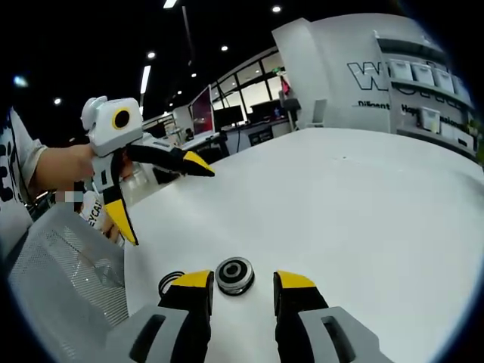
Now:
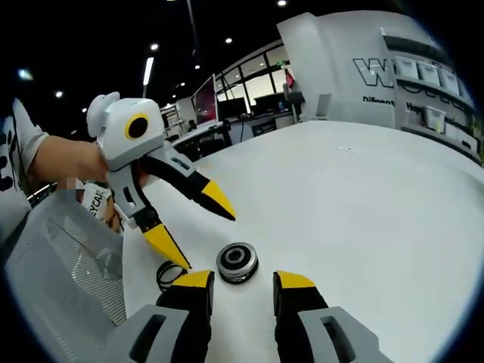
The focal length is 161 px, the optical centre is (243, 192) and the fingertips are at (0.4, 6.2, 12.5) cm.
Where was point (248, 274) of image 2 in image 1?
[245, 287]
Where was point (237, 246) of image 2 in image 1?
[233, 260]
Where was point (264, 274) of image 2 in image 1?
[260, 286]
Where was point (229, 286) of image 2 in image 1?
[227, 297]
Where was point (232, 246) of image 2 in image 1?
[229, 261]
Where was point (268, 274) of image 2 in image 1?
[264, 284]
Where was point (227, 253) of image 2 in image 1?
[224, 268]
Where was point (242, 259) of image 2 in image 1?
[239, 273]
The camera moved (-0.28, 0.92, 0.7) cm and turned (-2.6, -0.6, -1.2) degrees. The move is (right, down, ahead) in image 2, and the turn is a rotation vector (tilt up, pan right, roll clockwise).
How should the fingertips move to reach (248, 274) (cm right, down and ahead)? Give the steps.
In image 1: (245, 287)
Lens distortion: too large to triangulate
Depth by eye ≈ 14.0 cm
Right of the camera ≈ 0.5 cm
Down from the camera ≈ 7.9 cm
From the fingertips = (right, down, depth) − fingertips = (0.5, 7.9, 14.0) − (0.4, 6.2, 12.5) = (0.1, 1.7, 1.5) cm
Between the fingers? maybe
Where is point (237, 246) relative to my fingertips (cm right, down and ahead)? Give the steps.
In image 1: (233, 260)
Lens distortion: small
Corrected for the turn = (233, 260) rotated by (2.6, 0.6, 1.2) degrees = (234, 251)
Shift in y = 251 − 246 = 5 px, too small to triangulate
Depth by eye ≈ 16.4 cm
Right of the camera ≈ -0.7 cm
Down from the camera ≈ 5.7 cm
From the fingertips = (right, down, depth) − fingertips = (-0.7, 5.7, 16.4) − (0.4, 6.2, 12.5) = (-1.1, -0.5, 3.9) cm
Between the fingers? no
